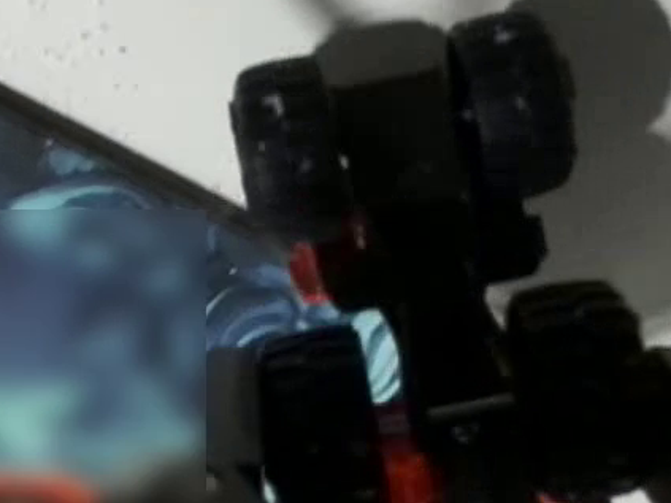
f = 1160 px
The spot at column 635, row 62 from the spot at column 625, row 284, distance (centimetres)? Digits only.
4.8
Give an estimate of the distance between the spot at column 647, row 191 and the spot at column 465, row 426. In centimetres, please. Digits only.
10.1
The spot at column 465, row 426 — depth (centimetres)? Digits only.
15.8
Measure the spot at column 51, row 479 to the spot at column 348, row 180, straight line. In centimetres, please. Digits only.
10.8
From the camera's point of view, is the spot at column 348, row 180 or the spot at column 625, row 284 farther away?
spot at column 625, row 284
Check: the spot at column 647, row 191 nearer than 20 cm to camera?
nope
